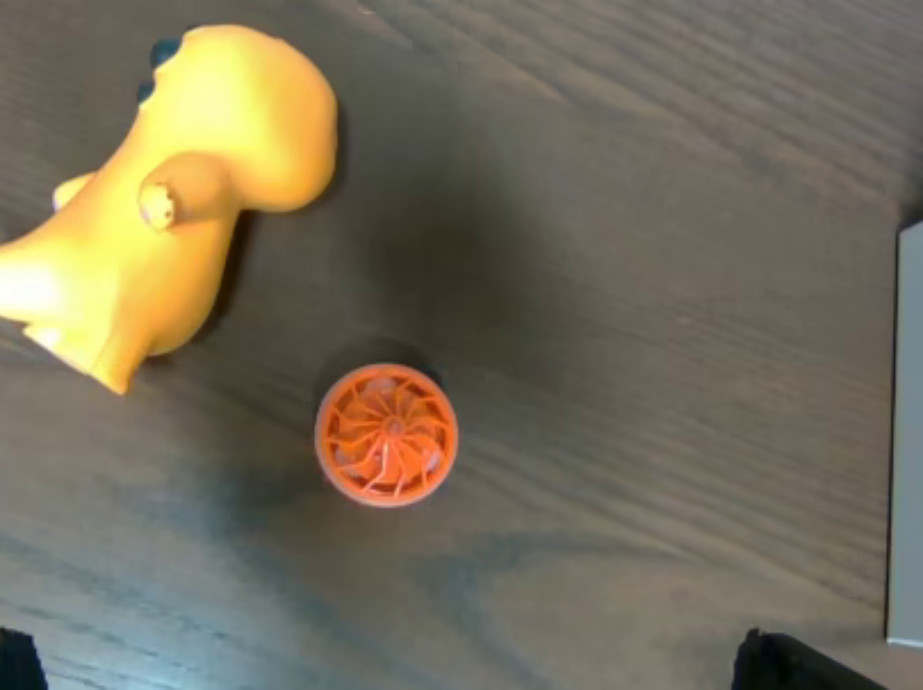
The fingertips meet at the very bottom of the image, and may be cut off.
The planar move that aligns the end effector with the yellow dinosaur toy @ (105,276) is 0.084 m left and 0.010 m up.
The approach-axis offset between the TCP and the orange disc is 0.163 m.
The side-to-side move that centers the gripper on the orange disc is 0.002 m right.
